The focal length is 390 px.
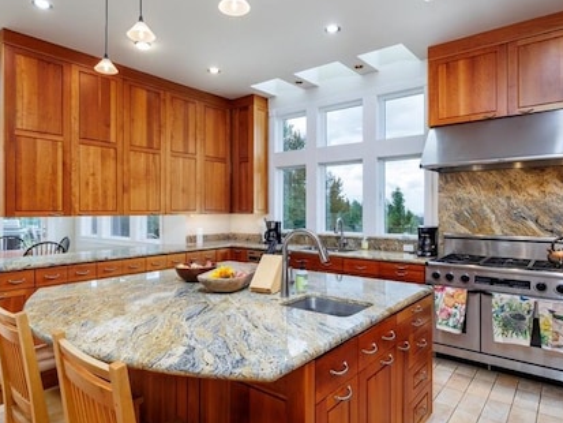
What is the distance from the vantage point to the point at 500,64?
139 inches

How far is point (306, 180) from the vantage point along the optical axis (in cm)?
534

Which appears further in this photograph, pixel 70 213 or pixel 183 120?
pixel 183 120

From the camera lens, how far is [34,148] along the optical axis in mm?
3675

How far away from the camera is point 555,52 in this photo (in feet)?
10.8

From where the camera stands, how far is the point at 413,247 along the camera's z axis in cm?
424

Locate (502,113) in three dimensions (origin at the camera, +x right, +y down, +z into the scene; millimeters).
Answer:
(1976, -873, 3517)

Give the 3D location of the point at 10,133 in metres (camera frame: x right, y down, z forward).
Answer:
(-2.50, -0.72, 3.50)

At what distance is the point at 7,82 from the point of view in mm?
3472

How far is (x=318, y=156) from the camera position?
5193 mm

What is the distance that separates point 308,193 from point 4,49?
361cm

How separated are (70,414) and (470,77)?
398cm

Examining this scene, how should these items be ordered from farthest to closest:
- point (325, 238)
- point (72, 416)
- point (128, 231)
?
1. point (128, 231)
2. point (325, 238)
3. point (72, 416)

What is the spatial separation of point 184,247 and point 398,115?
3045mm

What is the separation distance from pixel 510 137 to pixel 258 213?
3.35 m

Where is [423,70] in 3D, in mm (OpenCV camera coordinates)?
(1549, -1546, 4282)

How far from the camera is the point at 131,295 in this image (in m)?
2.10

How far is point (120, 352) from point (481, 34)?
3.94 metres

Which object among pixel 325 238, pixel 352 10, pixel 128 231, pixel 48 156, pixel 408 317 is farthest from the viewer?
pixel 128 231

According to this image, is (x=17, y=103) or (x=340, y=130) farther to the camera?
(x=340, y=130)

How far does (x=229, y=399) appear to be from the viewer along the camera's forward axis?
4.94 ft

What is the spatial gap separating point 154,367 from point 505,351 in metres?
3.05

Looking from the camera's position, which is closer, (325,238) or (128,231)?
(325,238)
